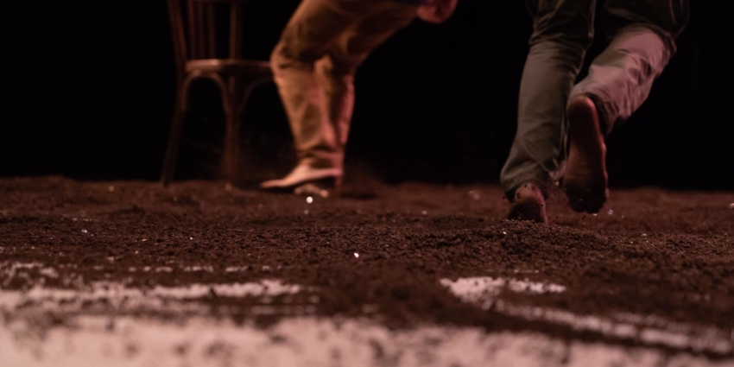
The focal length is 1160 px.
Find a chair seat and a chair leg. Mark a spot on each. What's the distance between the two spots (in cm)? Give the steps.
Chair seat: at (230, 66), depth ≈ 448.2 cm
Chair leg: at (232, 132), depth ≈ 459.5 cm
Difference across the image ≈ 25.0 cm
Depth difference = 459.5 - 448.2 = 11.3 cm
Distance = sqrt(difference across the image^2 + depth difference^2) = sqrt(25.0^2 + 11.3^2) = 27.4 cm
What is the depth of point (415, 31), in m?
5.462
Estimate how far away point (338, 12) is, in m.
3.935
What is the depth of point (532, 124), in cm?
314.0
